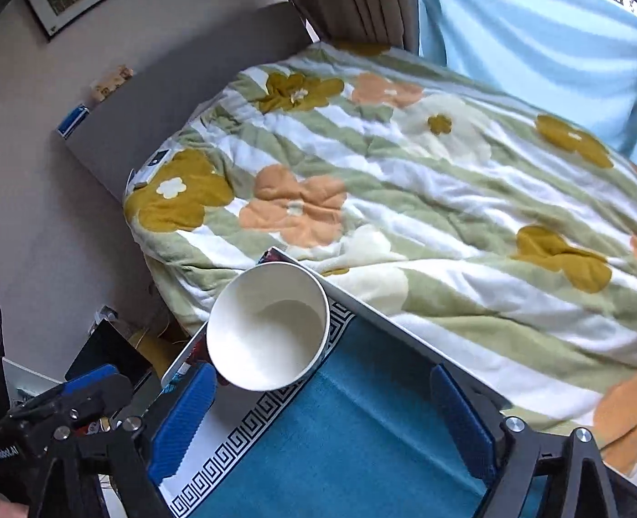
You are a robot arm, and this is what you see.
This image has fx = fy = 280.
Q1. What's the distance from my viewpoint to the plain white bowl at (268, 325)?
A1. 25.5 cm

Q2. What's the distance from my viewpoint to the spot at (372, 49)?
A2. 93.5 cm

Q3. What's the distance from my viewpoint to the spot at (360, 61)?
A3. 90.2 cm

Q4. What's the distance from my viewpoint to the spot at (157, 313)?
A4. 106.7 cm

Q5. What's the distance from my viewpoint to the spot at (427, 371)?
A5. 20.9 cm

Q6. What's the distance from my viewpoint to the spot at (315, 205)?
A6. 63.6 cm

